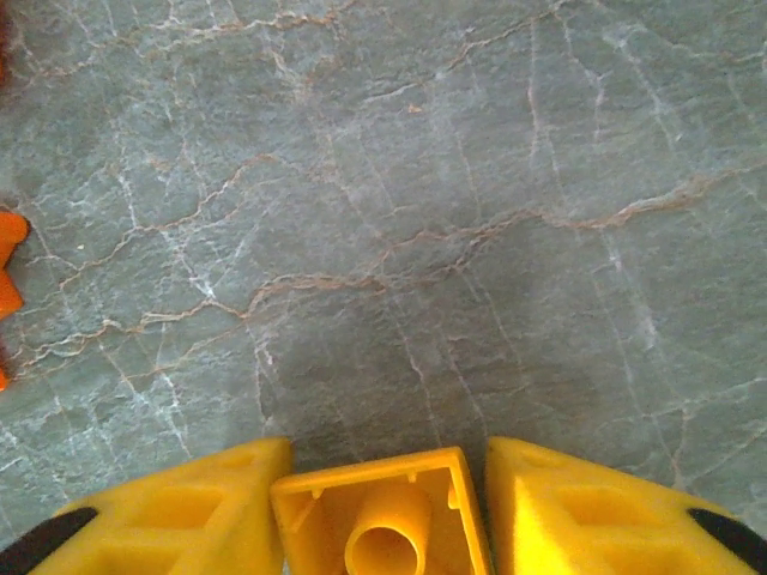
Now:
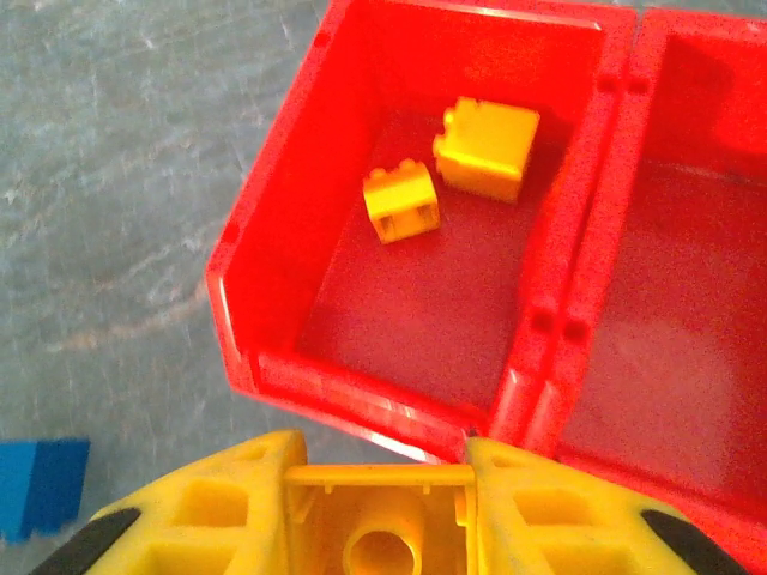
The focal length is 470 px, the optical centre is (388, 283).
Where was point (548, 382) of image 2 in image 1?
out of view
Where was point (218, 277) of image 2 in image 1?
out of view
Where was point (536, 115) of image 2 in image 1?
out of view
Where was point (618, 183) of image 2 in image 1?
out of view
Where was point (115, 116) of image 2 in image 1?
out of view
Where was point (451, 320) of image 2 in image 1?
out of view
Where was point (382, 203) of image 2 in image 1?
out of view
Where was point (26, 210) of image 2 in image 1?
out of view
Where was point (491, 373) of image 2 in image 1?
out of view
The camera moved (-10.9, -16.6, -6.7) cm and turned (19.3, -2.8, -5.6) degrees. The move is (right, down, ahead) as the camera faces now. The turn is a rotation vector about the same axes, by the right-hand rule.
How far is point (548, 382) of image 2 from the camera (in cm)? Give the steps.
Match in image 1: out of view, so can't triangulate
Depth by eye ≈ 13.8 cm
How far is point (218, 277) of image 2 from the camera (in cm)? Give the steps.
Match in image 1: out of view, so can't triangulate
Depth by eye ≈ 16.8 cm
